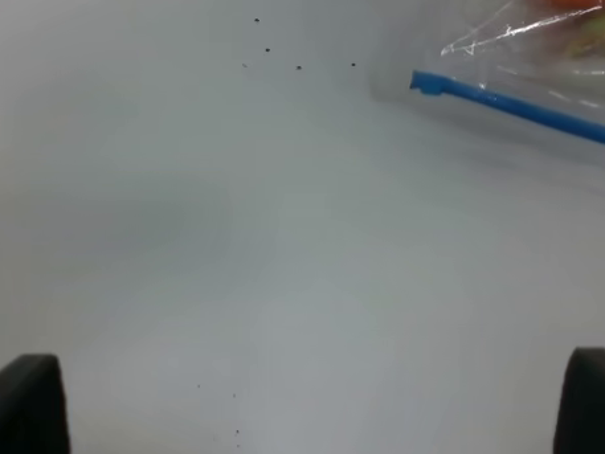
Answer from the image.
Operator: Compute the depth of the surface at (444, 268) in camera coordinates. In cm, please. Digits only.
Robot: 47.1
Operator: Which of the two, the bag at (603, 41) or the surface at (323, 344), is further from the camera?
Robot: bag at (603, 41)
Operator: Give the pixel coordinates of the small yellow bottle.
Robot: Small yellow bottle not visible.
